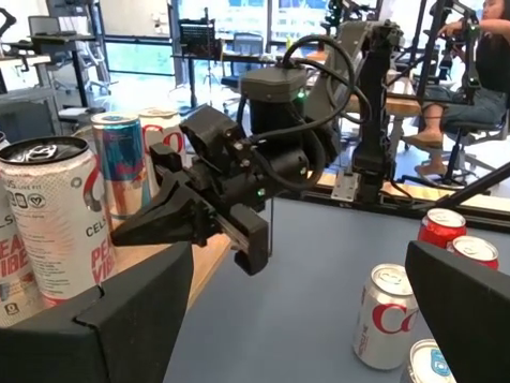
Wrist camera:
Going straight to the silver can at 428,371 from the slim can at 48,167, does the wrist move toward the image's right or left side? Right
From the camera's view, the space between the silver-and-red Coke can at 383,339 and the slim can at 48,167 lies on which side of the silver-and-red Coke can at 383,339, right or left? Left
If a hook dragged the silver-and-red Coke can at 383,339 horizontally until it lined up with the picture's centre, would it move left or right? Left
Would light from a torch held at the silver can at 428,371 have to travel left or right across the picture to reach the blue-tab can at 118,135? Left
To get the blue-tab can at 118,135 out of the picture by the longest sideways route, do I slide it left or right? Right
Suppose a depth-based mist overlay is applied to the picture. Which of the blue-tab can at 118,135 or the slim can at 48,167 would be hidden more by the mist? The blue-tab can
